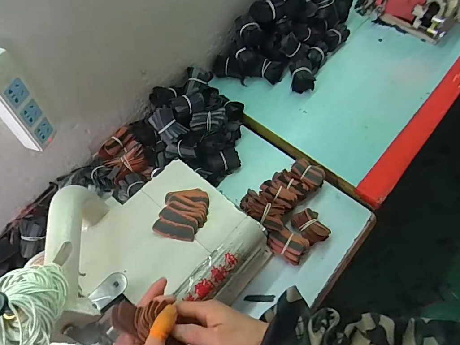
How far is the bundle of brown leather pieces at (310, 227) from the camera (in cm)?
65.8
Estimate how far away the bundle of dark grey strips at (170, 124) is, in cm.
70.7
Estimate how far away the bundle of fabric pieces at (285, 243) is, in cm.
64.3
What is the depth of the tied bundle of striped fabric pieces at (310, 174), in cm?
70.4
